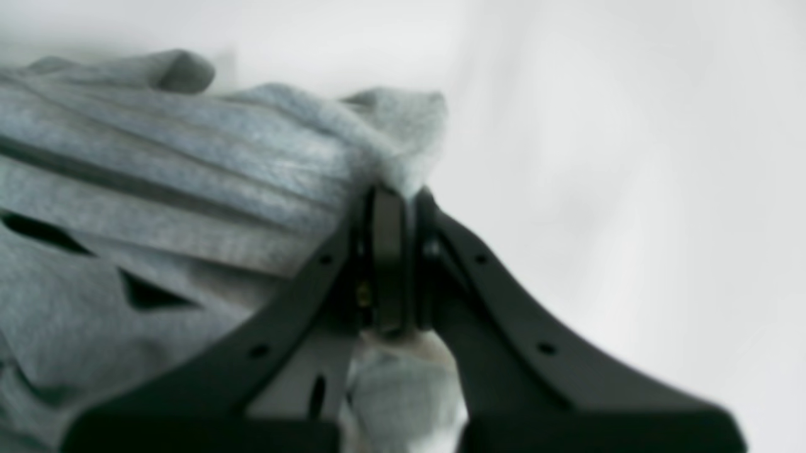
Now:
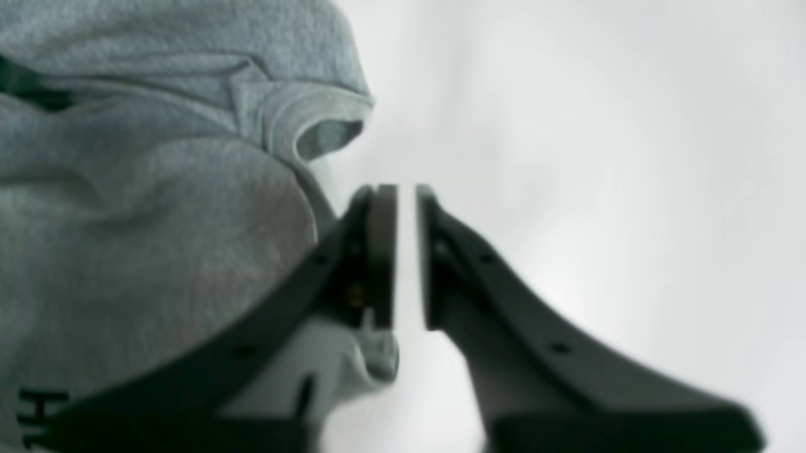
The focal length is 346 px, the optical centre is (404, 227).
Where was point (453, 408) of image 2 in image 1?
out of view
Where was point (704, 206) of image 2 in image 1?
[696, 311]
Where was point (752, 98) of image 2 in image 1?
[748, 192]
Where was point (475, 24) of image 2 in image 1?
[448, 127]
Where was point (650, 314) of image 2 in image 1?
hidden
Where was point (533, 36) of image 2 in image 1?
[507, 136]
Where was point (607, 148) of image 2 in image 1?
[587, 250]
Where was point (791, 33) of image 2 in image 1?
[790, 120]
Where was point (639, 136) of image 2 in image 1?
[621, 237]
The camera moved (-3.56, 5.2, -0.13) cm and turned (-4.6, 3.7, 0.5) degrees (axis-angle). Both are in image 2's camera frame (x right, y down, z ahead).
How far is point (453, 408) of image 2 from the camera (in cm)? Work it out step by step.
Same point in image 1: out of view, so can't triangulate
Depth by eye ~ 21.9 cm
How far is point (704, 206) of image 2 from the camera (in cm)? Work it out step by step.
Same point in image 1: (696, 311)
Lens distortion: small
Corrected for the turn = (696, 311) rotated by (4.6, -3.7, -0.5) degrees = (656, 276)
Shift in y = 276 - 206 = 70 px
Pixels from centre = 276 - 227 = 49 px
Depth = (focal length * move down - pixels from centre * move ahead) / shift = (346 * 5.2 - 49 * (-0.13)) / 70 = (1799.2 - (-6.37)) / 70 = 1805.57 / 70 = 25.8 cm
